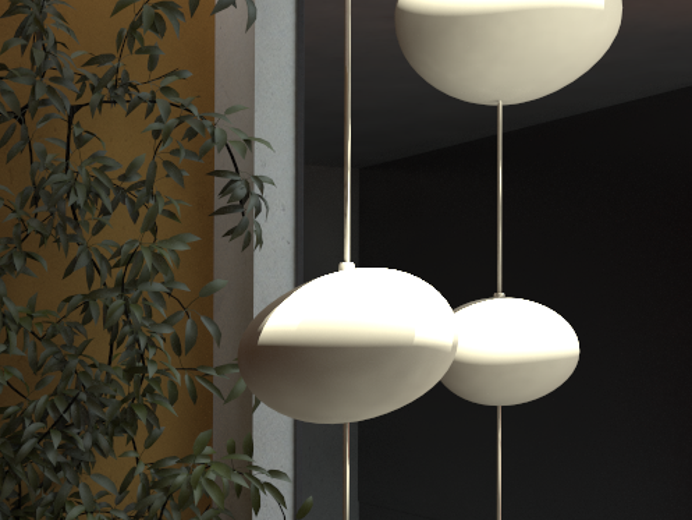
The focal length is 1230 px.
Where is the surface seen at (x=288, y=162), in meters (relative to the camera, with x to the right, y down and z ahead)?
(-0.15, -0.25, 3.18)

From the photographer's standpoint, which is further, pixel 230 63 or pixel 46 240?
pixel 230 63

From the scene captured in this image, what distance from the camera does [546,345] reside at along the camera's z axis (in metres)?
0.67

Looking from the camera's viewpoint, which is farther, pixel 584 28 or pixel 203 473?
pixel 203 473

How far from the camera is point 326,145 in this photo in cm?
796

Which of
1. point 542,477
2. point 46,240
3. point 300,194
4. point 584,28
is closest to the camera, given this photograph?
point 584,28

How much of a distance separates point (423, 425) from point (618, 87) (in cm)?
281

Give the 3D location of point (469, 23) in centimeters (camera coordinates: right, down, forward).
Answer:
(6, -12, 66)

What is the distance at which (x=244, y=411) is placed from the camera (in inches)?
123

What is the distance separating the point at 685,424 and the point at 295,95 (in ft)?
12.1

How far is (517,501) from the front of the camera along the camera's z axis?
7282 mm

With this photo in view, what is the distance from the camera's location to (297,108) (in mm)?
3195

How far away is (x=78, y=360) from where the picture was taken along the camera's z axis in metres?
2.92

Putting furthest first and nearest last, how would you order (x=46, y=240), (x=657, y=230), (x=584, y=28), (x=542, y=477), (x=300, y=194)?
(x=542, y=477)
(x=657, y=230)
(x=300, y=194)
(x=46, y=240)
(x=584, y=28)

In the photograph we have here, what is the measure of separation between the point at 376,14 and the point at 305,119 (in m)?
2.21

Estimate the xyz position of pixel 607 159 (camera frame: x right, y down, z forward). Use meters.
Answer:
(1.38, -0.53, 6.76)

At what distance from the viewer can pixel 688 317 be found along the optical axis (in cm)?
621

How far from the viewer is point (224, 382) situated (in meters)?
3.24

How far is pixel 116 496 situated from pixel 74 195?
2.49ft

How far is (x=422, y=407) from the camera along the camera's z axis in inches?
322

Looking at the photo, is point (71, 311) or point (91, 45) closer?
point (71, 311)

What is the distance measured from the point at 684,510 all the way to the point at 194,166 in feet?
12.5

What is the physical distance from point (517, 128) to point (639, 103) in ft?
3.27
